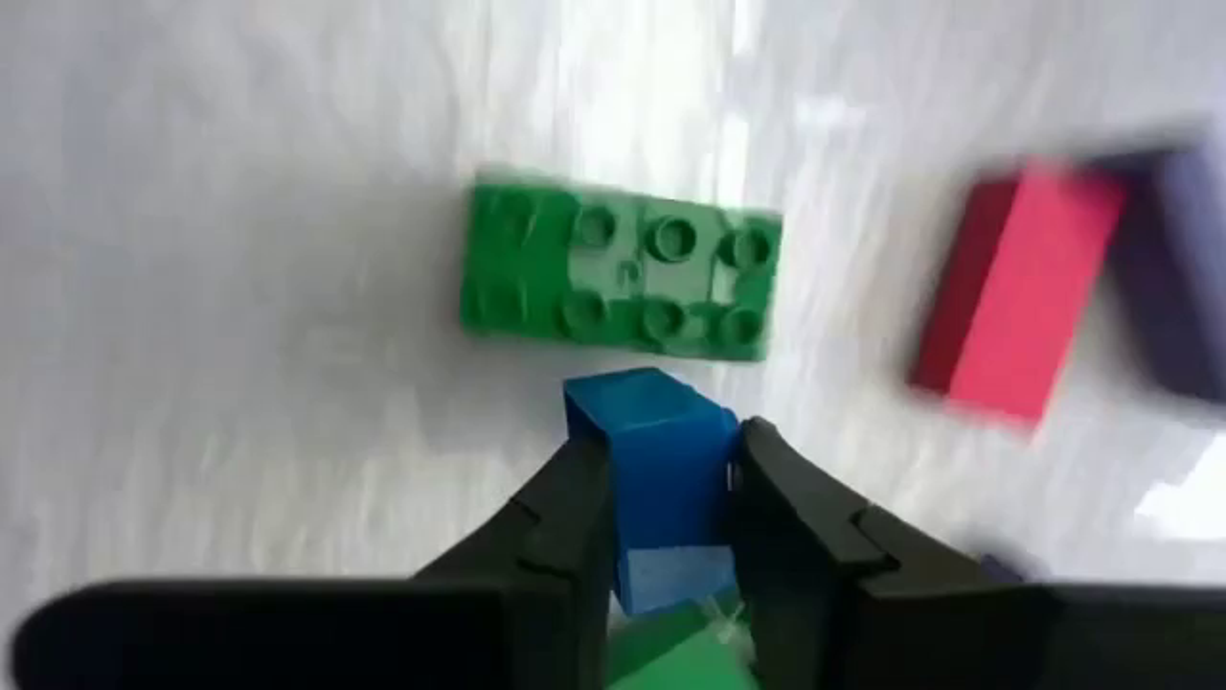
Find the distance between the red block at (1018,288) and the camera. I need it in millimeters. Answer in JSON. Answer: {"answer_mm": 147}
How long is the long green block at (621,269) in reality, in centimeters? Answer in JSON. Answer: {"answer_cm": 6.1}
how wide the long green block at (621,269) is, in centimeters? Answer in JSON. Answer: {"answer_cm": 3.0}
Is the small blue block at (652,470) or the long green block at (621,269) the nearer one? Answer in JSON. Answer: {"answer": "small blue block"}
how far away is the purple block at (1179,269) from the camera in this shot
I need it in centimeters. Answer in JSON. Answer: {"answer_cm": 15.1}
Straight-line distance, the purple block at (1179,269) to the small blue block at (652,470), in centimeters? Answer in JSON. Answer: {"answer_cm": 15.1}
